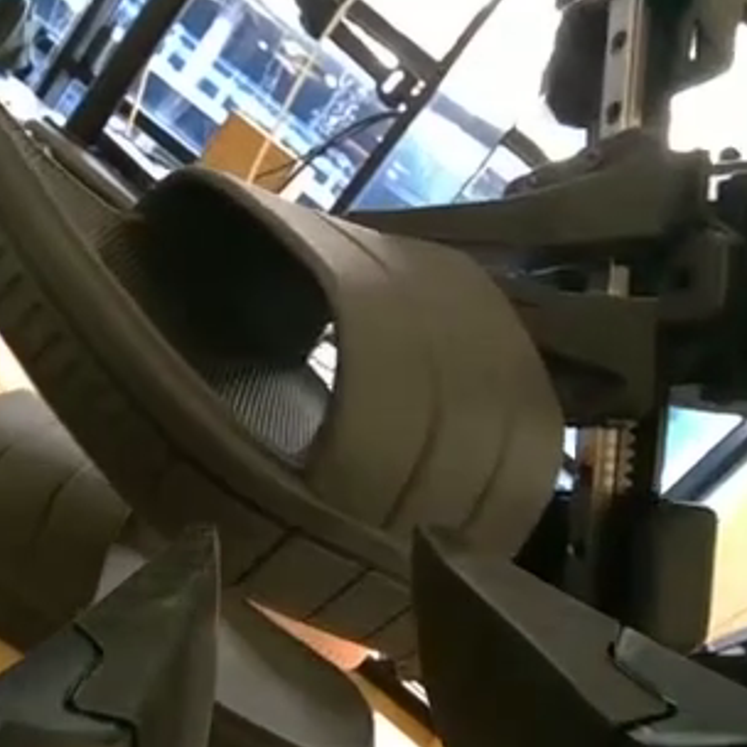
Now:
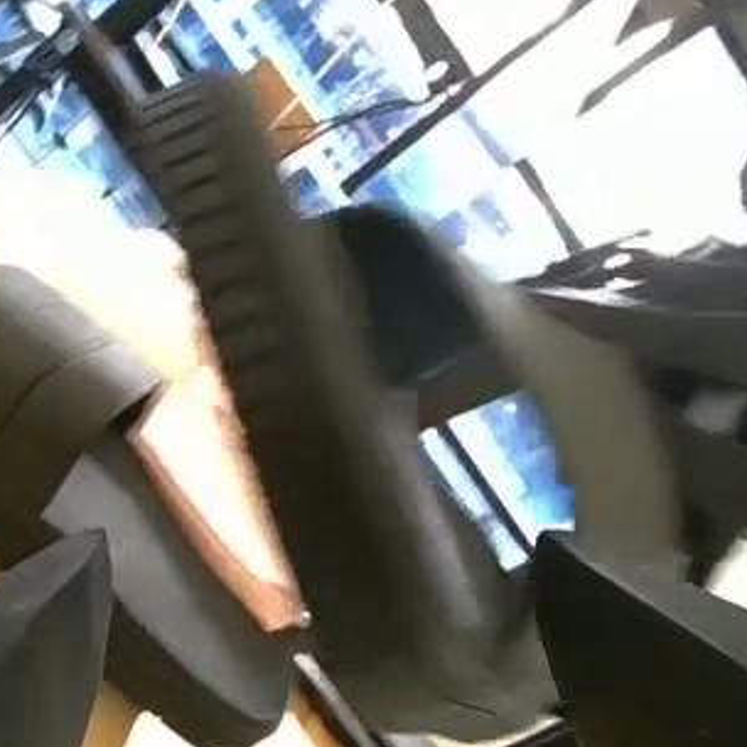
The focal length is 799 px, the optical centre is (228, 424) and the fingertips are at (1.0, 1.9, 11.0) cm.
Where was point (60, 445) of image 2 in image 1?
[89, 546]
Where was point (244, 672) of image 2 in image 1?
[325, 717]
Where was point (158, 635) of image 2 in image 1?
[230, 703]
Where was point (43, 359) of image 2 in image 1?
[55, 474]
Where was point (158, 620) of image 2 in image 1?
[227, 690]
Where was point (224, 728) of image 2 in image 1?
out of view
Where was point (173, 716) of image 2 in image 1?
out of view
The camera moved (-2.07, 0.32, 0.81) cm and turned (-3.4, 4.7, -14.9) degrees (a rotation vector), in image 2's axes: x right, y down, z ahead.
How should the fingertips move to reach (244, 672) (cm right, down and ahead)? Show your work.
In image 1: (325, 717)
Lens distortion: small
With the camera's turn undone = (325, 717) rotated by (3.4, -4.7, 14.9) degrees = (188, 670)
Parallax in x = 188 - 244 = -56 px
Pixels from centre = 188 - 228 = -40 px
Depth = (focal length * move right - pixels from centre * move ahead) / parallax = (799 * (-2.07) - (-40) * 0.81) / (-56) = (-1653.93 - (-32.4)) / (-56) = -1621.53 / (-56) = 29.0 cm
Right of the camera = (x - centre x) * depth / focal length = (244 - 228) * 29.0 / 799 = 0.6 cm
Down from the camera = (y - centre y) * depth / focal length = (672 - 424) * 29.0 / 799 = 9.0 cm
From the fingertips = (right, down, depth) - fingertips = (0.6, 9.0, 29.0) - (1.0, 1.9, 11.0) = (-0.4, 7.1, 18.0) cm
Is that point where the fingertips would close? no
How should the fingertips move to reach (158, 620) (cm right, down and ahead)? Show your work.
In image 1: (227, 690)
Lens distortion: small
With the camera's turn undone = (227, 690) rotated by (3.4, -4.7, 14.9) degrees = (101, 623)
Parallax in x = 101 - 158 = -57 px
Pixels from centre = 101 - 228 = -127 px
Depth = (focal length * move right - pixels from centre * move ahead) / parallax = (799 * (-2.07) - (-127) * 0.81) / (-57) = (-1653.93 - (-102.87)) / (-57) = -1551.06 / (-57) = 27.2 cm
Right of the camera = (x - centre x) * depth / focal length = (158 - 228) * 27.2 / 799 = -2.4 cm
Down from the camera = (y - centre y) * depth / focal length = (620 - 424) * 27.2 / 799 = 6.7 cm
From the fingertips = (right, down, depth) - fingertips = (-2.4, 6.7, 27.2) - (1.0, 1.9, 11.0) = (-3.4, 4.8, 16.2) cm
Is that point where the fingertips would close? no
